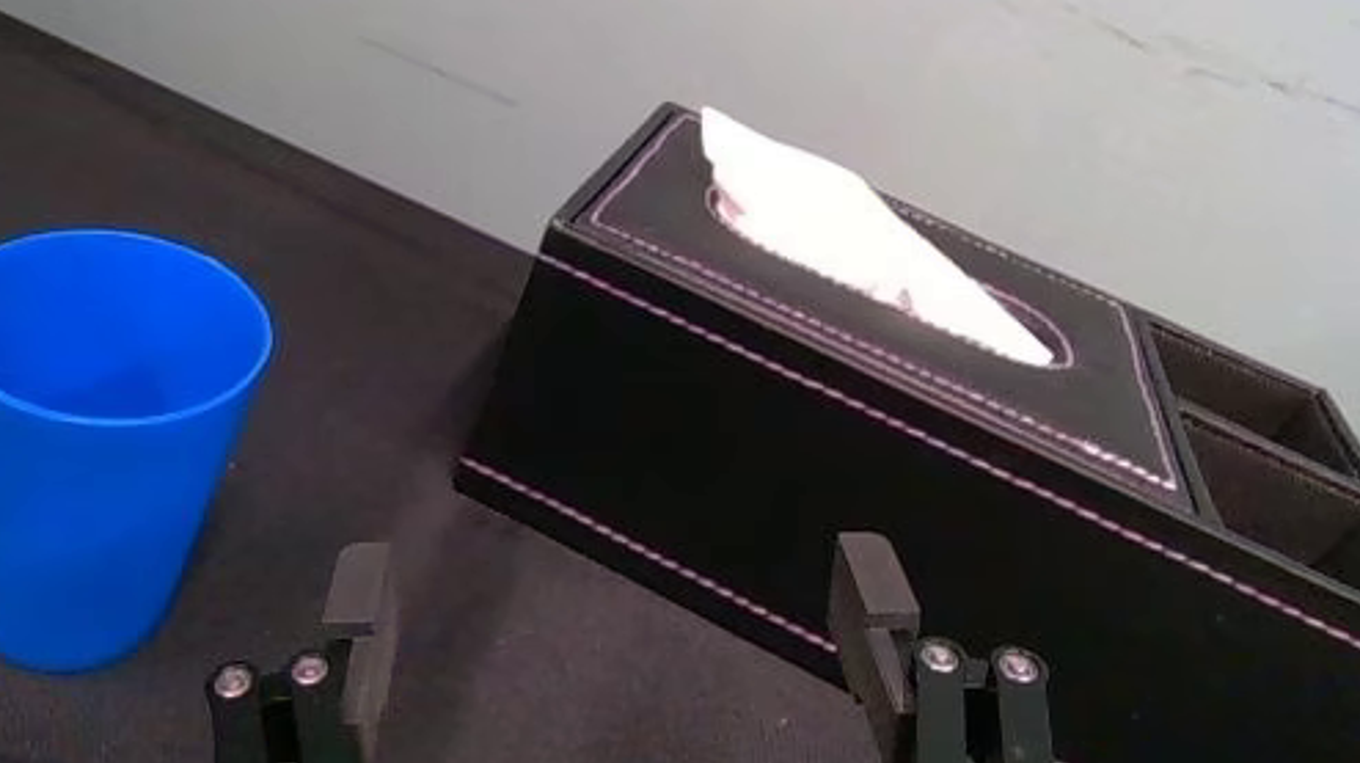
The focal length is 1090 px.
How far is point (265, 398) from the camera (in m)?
0.33
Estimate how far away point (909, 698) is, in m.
0.15
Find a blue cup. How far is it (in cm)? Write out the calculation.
Position in the image: (103, 351)
Edges: (91, 230), (138, 643)
Apparent span = √((138 - 91)² + (643 - 230)²) = 416 px
Physical span ≈ 9.2 cm
Distance from the camera = focal length · physical span / apparent span = 1090 · 9.2 / 416 = 24.1 cm
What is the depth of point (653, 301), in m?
0.28
